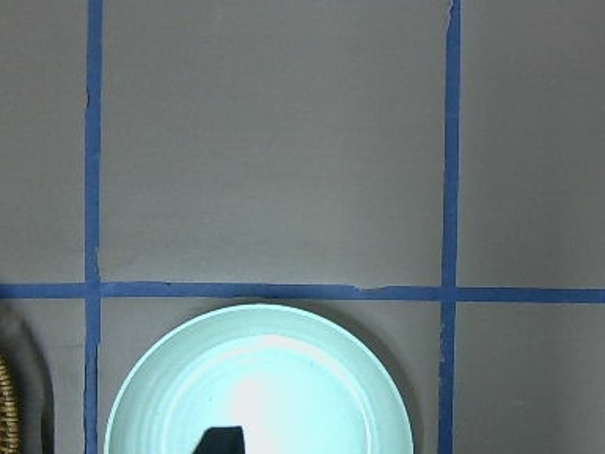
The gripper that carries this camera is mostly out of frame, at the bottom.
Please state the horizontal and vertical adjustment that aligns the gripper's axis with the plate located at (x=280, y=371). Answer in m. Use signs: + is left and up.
0.107, -0.095

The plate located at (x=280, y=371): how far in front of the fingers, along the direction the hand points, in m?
0.313

